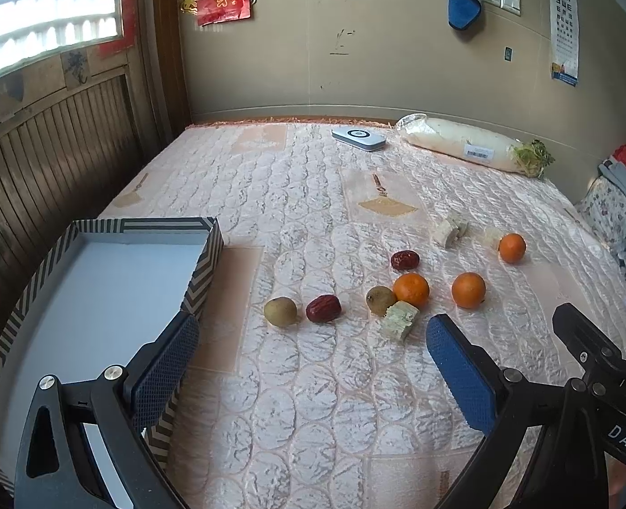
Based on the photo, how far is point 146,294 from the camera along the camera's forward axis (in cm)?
22.9

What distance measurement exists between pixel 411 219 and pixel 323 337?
0.189 metres

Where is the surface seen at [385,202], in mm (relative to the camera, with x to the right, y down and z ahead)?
(93, -67, 342)

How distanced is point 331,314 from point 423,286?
0.079 m

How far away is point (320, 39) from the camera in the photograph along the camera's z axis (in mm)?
583

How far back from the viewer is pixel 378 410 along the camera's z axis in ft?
0.535

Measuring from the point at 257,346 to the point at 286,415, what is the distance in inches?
2.33

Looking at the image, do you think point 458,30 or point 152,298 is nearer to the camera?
point 152,298

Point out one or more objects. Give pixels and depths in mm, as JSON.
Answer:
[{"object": "zigzag-rimmed tray", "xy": [209, 258], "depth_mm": 236}]

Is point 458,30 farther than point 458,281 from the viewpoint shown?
Yes

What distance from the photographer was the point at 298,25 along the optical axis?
0.553 m

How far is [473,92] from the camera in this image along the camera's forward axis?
64.6cm

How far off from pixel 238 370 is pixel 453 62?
2.966 feet

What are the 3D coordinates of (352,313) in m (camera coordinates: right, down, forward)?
(0.032, 0.049, 0.223)

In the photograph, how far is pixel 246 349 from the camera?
198mm

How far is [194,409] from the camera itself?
0.524 ft

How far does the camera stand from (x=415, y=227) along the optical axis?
30.5 centimetres

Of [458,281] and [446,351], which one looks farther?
[458,281]
